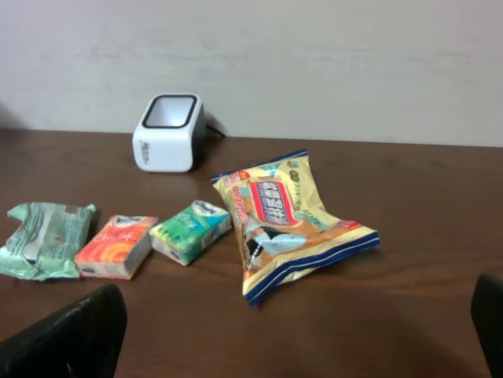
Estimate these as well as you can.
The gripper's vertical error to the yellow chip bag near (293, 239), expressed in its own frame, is 9.2 cm down.
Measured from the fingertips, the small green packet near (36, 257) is 31.6 cm away.
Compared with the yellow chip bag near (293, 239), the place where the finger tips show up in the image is lower.
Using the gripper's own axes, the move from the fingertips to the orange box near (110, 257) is 17.0 cm left, 11.9 cm down and 18.6 cm forward.
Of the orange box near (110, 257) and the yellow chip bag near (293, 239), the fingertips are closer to the yellow chip bag.
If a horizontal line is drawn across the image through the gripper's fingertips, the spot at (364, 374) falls below it.
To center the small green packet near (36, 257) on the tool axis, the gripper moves 23.5 cm left and 11.4 cm down.
